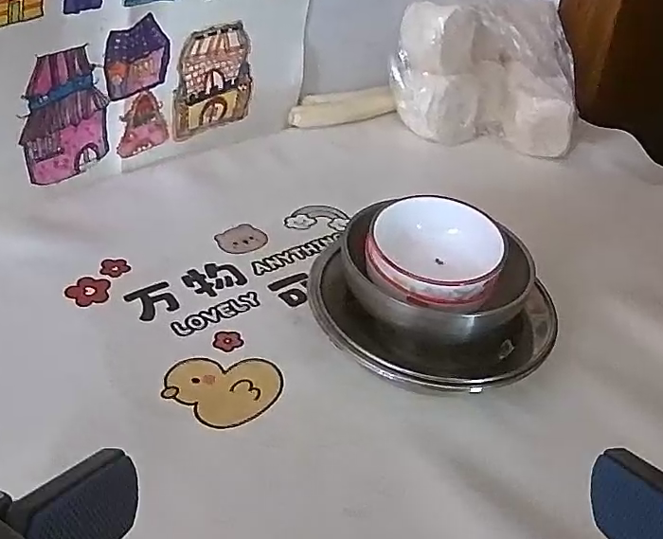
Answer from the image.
Is the gap between the camera and the steel bowl at (431, 320) smaller than 100cm?
Answer:
yes
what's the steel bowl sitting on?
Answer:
it's sitting on a round steel plate.
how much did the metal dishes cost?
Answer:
can't tell from the photo
Is the steel plate at (532, 339) in excess of 70cm from the lens?
Answer:
no
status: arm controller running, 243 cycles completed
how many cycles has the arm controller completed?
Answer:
243 cycles
How far does the white cloth at (452, 486) lie from the point of view of this shot? No need to be exact. Tell me briefly.
Answer:
Its depth is about 38cm.
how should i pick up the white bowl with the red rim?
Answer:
grip it gently by the rim and lift it straight up, since it could chip or break.
